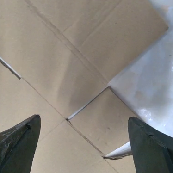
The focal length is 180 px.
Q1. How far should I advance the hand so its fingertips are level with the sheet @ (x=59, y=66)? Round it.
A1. 4 centimeters

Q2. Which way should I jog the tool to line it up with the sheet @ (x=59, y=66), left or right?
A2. Left

